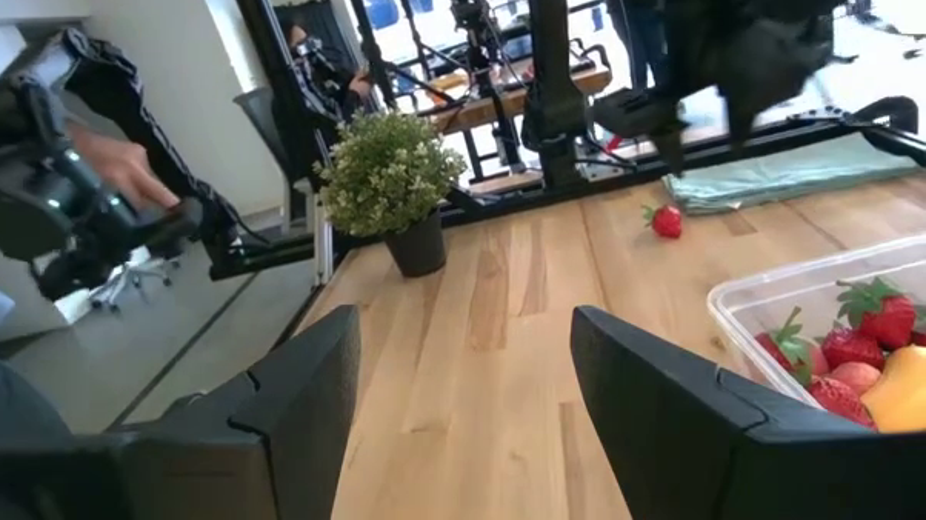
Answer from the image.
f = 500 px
What's the approach distance from the fingertips to the red strawberry at (x=836, y=396)? About 13.1cm.
I'm the arm. In my wrist camera, how far is the red strawberry at (x=836, y=396) above or below where I'm pointing? Move 12.0cm down.
How far laterally do the gripper fingers have to travel to be aligned with the red strawberry at (x=836, y=396)? 21.3cm to the right, more or less.
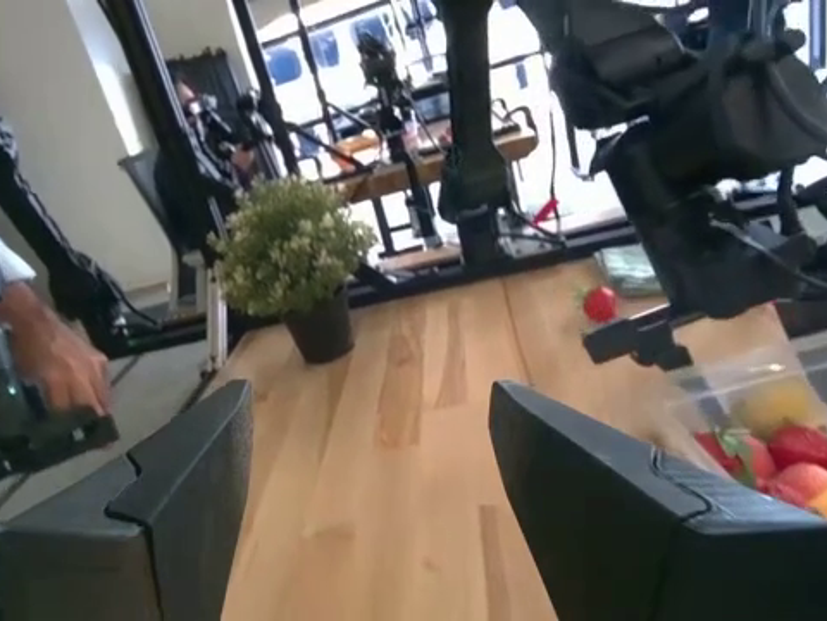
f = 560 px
What's the approach distance from the fingertips to the red strawberry at (x=802, y=445)? About 17.3cm.
I'm the arm. In my wrist camera, how far is the red strawberry at (x=802, y=445) above or below where I'm pointing? Move 12.9cm down.
How far laterally do the gripper fingers have to travel to be aligned with the red strawberry at (x=802, y=445)? 25.6cm to the right, more or less.
